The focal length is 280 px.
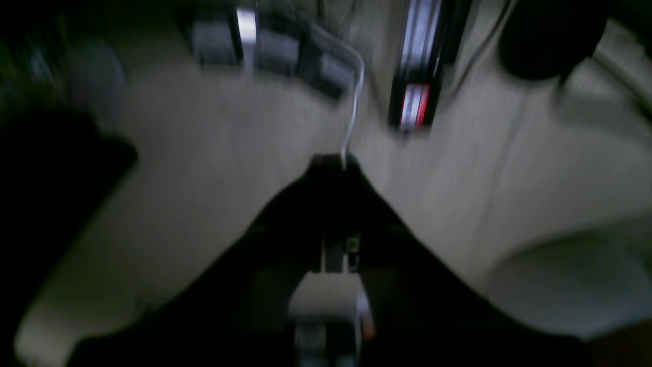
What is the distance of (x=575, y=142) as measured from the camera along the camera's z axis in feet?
0.828

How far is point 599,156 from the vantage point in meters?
0.261
